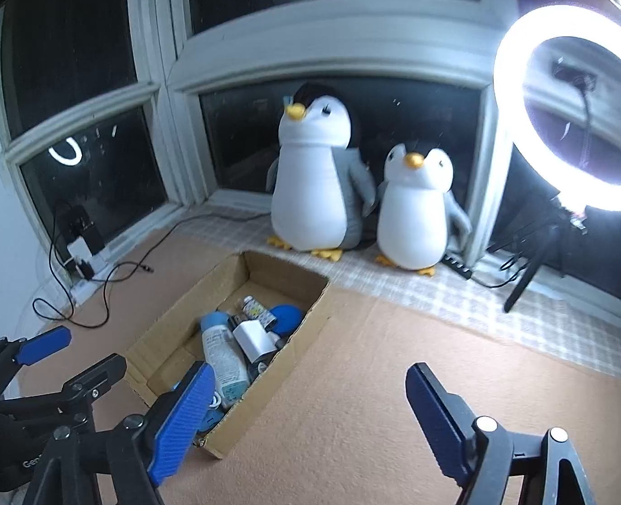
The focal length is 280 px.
Q: Range to the spot at (436,212)?
A: 0.389m or so.
Q: Which of these is closer to the viewer: the spot at (536,236) or the spot at (325,63)?
A: The spot at (536,236).
Q: What's the distance to the spot at (339,237) from the camera position?
A: 0.484m, roughly.
Q: Please report the distance between the lens and the spot at (299,167).
A: 0.443m from the camera.
Q: what is distance of the spot at (265,164) to the camera
A: The depth is 0.655m.
Q: Straight-line distance, the spot at (436,212) to the spot at (536,236)?
A: Just about 0.179m.
